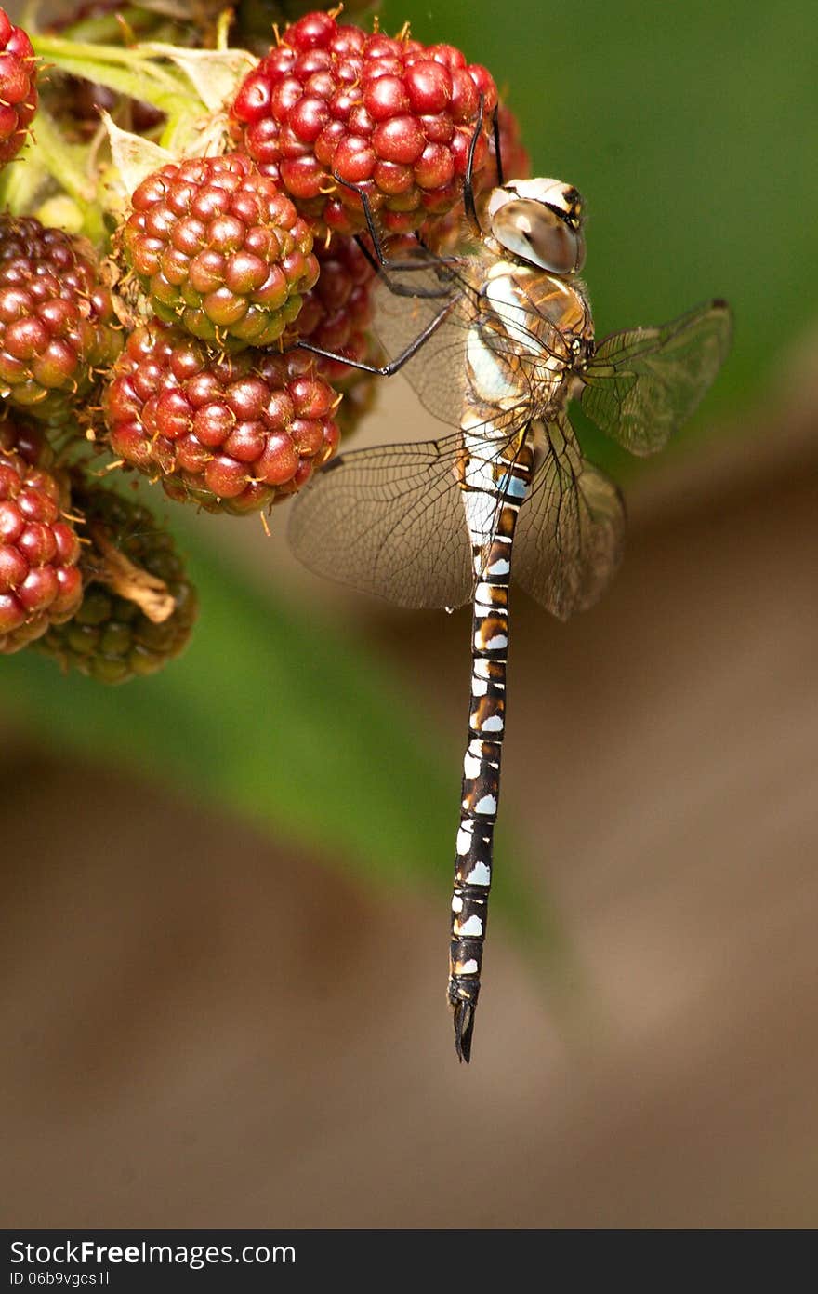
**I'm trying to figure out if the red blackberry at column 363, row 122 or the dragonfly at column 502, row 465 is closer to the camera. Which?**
red blackberry

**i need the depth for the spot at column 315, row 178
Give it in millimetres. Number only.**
130

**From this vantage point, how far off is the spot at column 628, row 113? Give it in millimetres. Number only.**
176

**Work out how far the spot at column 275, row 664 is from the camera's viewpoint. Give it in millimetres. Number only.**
185

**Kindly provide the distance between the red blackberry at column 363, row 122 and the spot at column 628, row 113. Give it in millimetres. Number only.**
53

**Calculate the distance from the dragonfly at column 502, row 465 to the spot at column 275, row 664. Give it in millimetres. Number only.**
39

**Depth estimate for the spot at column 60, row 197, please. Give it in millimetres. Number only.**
139

